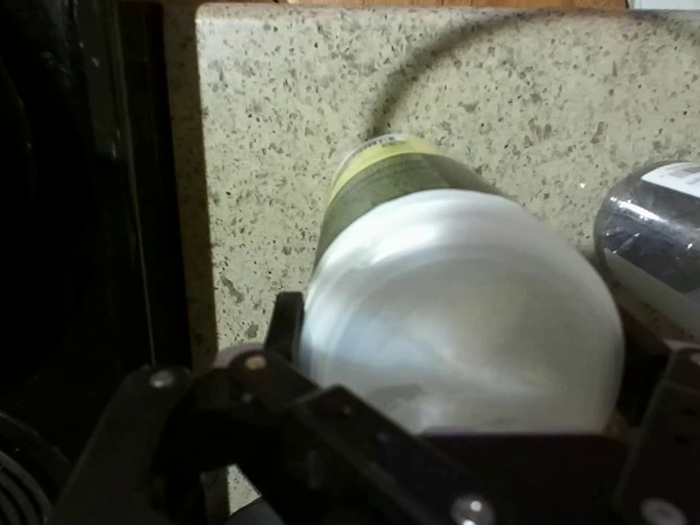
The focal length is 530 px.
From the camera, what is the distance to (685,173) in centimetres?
28.2

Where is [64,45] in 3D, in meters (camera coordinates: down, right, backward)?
(-0.104, -0.137, -0.256)

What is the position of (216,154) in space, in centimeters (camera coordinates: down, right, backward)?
(-6.6, -8.2, -32.5)

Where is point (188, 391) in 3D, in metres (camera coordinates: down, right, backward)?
(0.026, -0.033, -0.109)

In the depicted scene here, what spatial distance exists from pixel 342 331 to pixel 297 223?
209mm

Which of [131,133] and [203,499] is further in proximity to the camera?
[203,499]

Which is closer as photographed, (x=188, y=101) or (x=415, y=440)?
(x=415, y=440)

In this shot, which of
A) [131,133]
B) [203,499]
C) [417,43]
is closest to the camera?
[131,133]

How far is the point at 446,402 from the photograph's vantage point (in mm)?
136

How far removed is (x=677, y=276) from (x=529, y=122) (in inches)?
4.85

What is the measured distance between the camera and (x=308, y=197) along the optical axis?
0.333 metres

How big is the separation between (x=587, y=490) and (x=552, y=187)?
0.277 m

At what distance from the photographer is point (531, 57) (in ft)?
1.015

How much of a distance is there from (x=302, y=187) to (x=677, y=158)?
9.04 inches

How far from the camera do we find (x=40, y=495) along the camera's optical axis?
1.074 feet

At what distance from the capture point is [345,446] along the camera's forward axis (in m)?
0.084

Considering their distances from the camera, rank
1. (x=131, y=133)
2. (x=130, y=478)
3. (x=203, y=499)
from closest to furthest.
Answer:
(x=130, y=478) → (x=131, y=133) → (x=203, y=499)

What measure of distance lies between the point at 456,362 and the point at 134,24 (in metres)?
0.248

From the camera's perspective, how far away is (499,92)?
0.315 m

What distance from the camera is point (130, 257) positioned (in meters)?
0.288

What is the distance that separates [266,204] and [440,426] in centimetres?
22.6

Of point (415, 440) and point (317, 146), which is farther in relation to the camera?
point (317, 146)

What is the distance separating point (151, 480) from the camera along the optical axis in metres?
0.083
